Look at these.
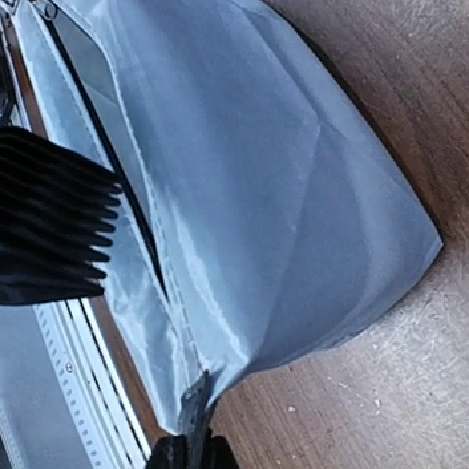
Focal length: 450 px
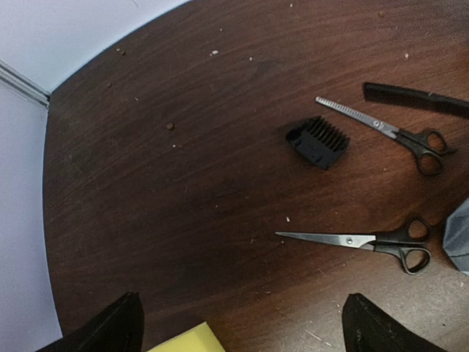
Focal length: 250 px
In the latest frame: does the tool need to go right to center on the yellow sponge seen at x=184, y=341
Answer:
nope
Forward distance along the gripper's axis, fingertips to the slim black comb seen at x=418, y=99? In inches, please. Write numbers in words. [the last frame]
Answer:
seven inches
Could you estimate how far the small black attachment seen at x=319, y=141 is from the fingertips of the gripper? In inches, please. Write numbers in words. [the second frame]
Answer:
seven inches
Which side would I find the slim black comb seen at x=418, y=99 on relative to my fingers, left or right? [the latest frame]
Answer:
right
